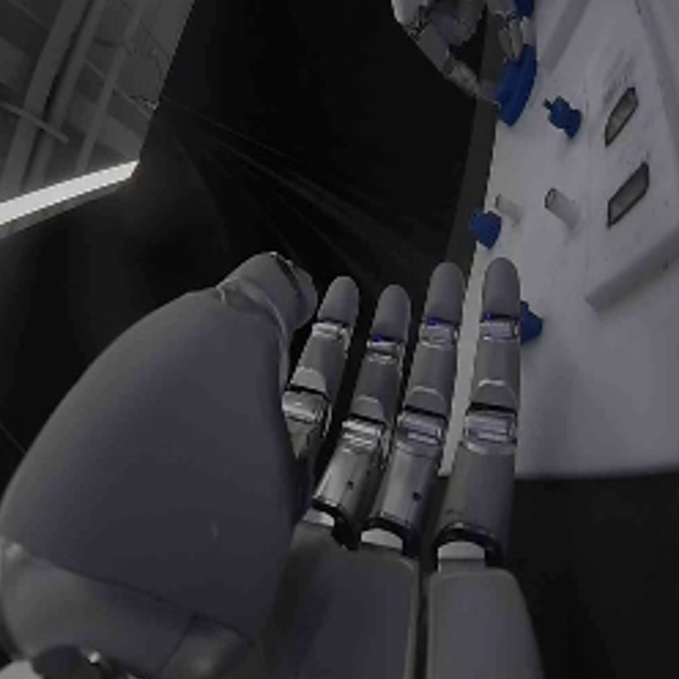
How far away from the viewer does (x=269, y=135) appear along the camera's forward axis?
134.0 centimetres

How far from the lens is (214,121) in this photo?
1320 mm

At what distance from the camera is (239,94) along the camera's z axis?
131.3 cm

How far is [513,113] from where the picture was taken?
24.2cm

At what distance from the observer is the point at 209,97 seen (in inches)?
51.36
